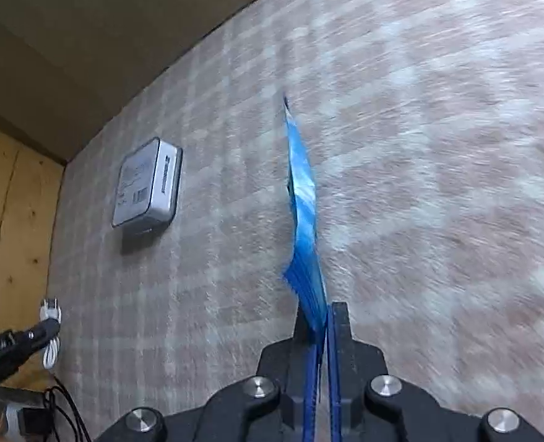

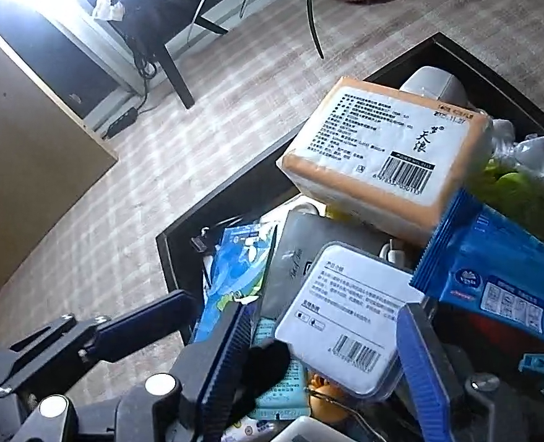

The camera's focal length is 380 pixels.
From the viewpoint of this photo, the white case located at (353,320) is 6.9 inches away.
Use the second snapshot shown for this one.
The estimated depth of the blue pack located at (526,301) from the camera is 5.7 inches.
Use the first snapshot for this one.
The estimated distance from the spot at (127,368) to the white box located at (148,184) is 6.3 inches.
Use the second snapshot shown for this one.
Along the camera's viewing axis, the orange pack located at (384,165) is 8.1 inches out.
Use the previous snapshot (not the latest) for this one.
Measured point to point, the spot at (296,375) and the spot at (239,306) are 5.7 inches apart.
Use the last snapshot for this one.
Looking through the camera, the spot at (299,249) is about 9.4 inches away.
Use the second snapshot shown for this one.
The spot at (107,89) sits 23.0 inches from the camera.
